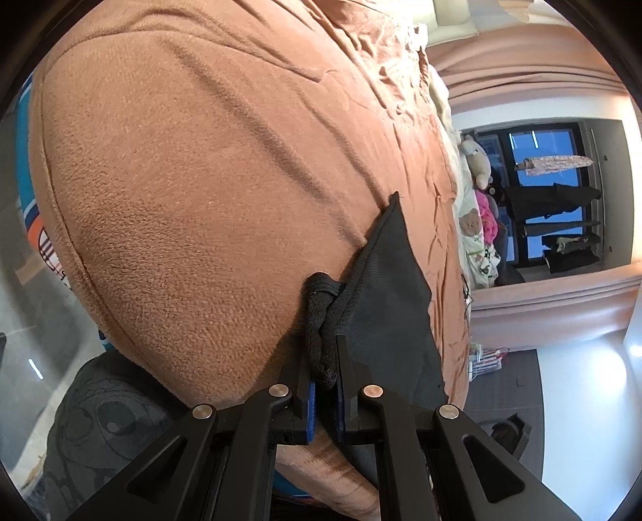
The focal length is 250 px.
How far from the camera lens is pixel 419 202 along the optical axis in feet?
1.619

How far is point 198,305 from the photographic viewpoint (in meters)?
0.084

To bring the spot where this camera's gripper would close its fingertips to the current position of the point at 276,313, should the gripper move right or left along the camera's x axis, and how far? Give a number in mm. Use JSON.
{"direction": "left", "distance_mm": 22}

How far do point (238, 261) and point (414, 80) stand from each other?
0.934m

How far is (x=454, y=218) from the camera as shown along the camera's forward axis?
985 millimetres

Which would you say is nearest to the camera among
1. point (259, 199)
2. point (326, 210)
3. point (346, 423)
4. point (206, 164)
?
point (346, 423)

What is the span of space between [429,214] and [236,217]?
570 mm

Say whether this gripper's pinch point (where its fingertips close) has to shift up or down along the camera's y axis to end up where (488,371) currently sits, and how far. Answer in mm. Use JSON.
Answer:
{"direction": "down", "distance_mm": 782}

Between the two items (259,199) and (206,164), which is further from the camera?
(259,199)

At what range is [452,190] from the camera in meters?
0.870

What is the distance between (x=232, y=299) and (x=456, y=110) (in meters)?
1.824

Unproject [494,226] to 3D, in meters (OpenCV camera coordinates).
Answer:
(1.356, -0.417, 1.584)

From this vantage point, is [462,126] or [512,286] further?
[512,286]

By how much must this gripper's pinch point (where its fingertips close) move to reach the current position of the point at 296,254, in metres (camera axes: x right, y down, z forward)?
(-0.014, -0.048, 0.000)

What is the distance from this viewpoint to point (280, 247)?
12.1 centimetres

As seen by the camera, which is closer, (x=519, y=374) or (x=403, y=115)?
(x=403, y=115)

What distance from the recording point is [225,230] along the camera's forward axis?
3.75 inches

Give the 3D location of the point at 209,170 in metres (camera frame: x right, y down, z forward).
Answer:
(-0.048, -0.046, 0.089)

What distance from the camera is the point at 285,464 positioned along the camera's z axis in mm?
111

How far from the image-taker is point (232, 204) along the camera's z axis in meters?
0.099

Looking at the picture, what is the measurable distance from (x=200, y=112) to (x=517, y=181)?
9.258ft

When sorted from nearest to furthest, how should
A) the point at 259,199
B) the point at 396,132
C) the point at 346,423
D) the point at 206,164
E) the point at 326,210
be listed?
1. the point at 346,423
2. the point at 206,164
3. the point at 259,199
4. the point at 326,210
5. the point at 396,132

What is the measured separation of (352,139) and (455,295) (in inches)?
26.38

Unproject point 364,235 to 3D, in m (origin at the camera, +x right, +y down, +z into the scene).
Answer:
(0.037, -0.039, 0.216)

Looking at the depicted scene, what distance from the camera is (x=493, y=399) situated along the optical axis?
58.56 inches

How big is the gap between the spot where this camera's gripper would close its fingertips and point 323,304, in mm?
21

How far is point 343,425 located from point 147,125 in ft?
0.424
